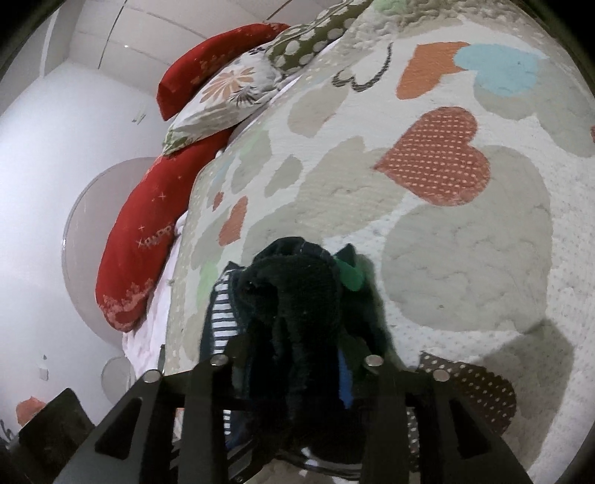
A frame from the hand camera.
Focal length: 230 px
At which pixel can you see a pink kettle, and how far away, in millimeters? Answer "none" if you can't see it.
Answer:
none
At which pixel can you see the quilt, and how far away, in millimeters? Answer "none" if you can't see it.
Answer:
(x=446, y=241), 113 millimetres
